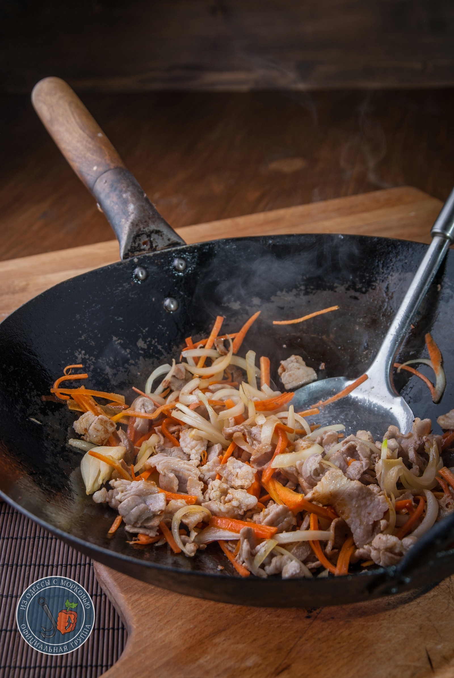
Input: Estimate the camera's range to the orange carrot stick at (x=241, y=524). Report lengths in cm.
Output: 55.5 cm.
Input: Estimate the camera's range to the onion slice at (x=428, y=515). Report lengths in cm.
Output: 55.5 cm.
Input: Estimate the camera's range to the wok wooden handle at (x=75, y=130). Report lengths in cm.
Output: 75.1 cm.
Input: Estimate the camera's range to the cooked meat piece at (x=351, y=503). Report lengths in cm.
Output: 54.7 cm.
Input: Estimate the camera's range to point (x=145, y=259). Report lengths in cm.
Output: 70.1 cm.
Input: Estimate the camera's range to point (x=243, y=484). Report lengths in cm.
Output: 58.7 cm.
